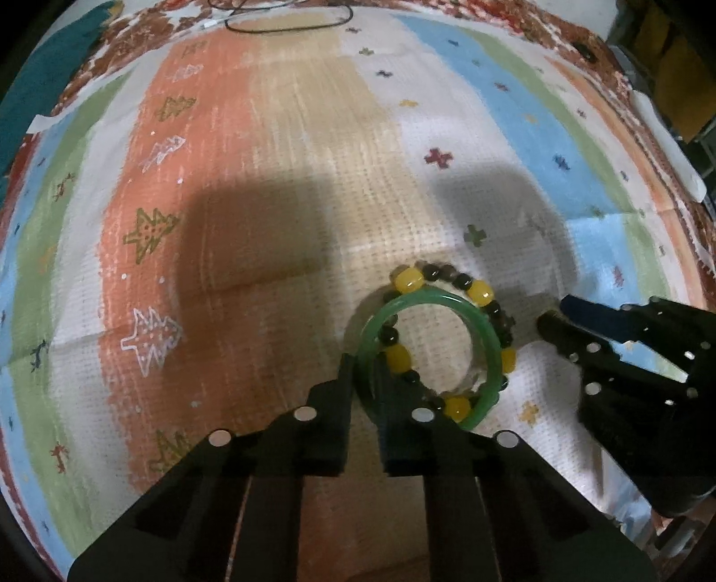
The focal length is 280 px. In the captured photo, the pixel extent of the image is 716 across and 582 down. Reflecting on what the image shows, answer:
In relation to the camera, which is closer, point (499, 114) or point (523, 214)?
point (523, 214)

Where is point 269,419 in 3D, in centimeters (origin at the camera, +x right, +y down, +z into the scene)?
(-4.3, 5.7, 11.3)

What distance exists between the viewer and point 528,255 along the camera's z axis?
0.494 feet

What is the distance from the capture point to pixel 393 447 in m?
0.07

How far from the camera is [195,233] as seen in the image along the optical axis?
13.0cm

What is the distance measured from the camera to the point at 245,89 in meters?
0.17

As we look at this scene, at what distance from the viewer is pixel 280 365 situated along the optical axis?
12.0cm

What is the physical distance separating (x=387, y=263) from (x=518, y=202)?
0.11 metres

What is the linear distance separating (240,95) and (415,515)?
307 mm

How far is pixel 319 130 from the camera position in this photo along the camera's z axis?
0.520 ft

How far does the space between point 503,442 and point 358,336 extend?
0.08m

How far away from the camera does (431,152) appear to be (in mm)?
163

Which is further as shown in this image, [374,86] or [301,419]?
[374,86]

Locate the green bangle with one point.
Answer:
[487, 331]

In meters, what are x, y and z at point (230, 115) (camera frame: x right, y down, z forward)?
(-0.099, -0.135, 0.156)

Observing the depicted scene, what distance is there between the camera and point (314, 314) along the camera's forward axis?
0.424ft

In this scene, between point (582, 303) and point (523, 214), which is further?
point (523, 214)

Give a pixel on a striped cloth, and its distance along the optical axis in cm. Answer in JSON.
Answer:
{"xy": [313, 148], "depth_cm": 15.4}

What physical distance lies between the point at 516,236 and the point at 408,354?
0.340 feet
